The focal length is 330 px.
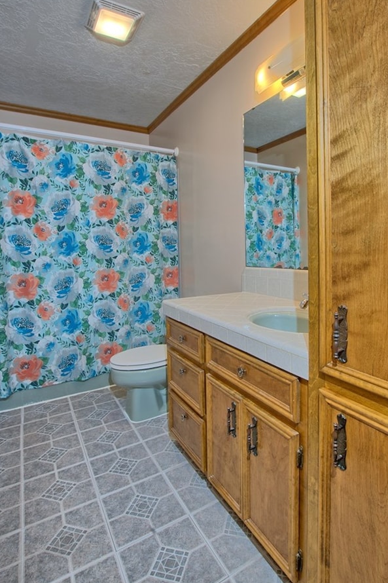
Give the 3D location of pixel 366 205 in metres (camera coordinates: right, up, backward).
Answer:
(0.36, 0.18, -0.70)

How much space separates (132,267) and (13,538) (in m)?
1.88

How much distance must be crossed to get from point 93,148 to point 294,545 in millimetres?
2622

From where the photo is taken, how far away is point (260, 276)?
6.47 feet

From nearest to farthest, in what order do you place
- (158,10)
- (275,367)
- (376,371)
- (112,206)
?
(376,371) < (275,367) < (158,10) < (112,206)

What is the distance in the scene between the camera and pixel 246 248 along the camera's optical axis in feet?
6.79

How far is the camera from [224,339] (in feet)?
4.33

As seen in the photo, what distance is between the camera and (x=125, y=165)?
2.67 metres

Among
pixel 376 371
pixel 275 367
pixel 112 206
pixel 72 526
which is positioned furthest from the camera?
pixel 112 206

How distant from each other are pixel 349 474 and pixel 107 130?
10.7 feet

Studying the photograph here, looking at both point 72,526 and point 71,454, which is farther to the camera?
point 71,454

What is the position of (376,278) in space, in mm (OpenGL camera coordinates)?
(376, 28, -689)

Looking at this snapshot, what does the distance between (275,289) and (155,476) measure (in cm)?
118

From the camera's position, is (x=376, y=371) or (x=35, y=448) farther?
(x=35, y=448)

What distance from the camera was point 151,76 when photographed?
233 centimetres

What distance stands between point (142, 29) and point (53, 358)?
2.21 m

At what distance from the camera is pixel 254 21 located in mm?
1787

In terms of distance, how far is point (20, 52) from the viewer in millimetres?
2030

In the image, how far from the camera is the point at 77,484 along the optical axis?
5.45 ft

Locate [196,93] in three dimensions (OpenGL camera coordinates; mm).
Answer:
(19, 1432, -2437)

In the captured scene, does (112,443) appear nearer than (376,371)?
No

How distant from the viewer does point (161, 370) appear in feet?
7.23

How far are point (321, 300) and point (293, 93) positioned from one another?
1310 mm
